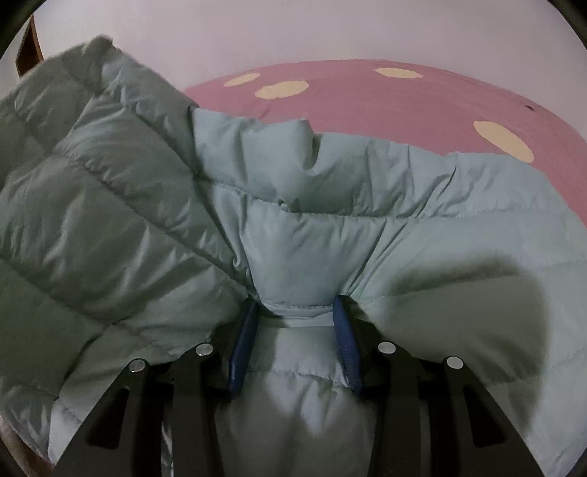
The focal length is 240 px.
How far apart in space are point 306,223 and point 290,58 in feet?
1.729

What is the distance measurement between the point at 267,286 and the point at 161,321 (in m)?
0.056

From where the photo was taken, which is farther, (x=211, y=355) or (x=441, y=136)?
(x=441, y=136)

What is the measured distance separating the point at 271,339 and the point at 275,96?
0.386 m

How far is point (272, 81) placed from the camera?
0.424 meters

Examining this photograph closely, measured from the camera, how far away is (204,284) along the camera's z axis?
10.5 centimetres

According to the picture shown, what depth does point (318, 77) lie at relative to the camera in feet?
1.272

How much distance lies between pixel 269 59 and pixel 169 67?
363mm

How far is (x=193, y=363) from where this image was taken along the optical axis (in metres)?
0.065

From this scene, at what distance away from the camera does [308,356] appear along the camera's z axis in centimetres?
9.4

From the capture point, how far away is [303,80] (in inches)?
15.19

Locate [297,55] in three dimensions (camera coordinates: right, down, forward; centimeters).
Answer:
(0.9, -43.1, 42.9)

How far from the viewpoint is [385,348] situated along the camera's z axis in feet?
0.232

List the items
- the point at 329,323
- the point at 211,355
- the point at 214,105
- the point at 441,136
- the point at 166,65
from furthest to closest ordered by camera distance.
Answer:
the point at 166,65, the point at 214,105, the point at 441,136, the point at 329,323, the point at 211,355

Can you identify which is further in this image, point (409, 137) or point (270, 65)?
point (270, 65)

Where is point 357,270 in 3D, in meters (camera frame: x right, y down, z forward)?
(0.034, 0.017, 0.120)

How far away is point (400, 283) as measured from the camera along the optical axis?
0.114 metres

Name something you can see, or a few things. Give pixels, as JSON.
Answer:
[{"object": "jacket", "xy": [83, 227]}]
